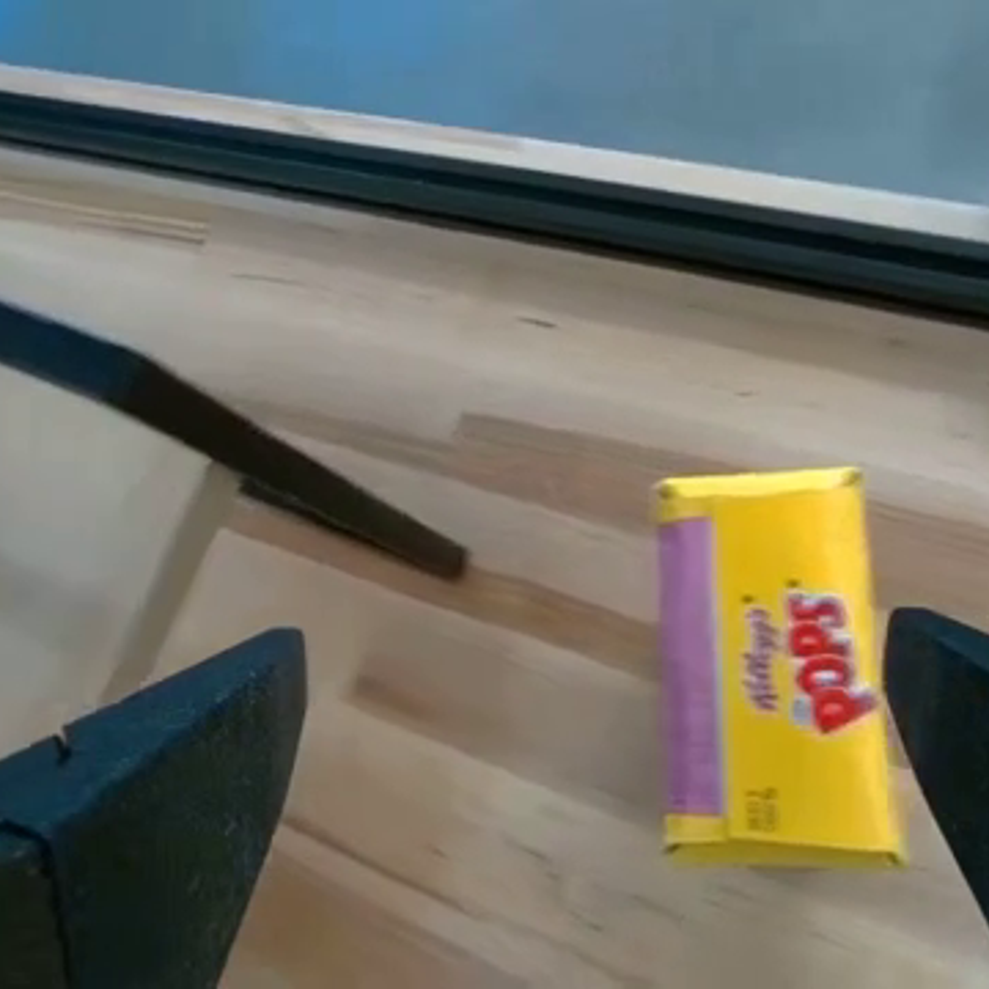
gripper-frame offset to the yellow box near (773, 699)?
In the end effector's own frame, reaching the yellow box near (773, 699) takes a move of 38mm right, 35mm down and 42mm forward.

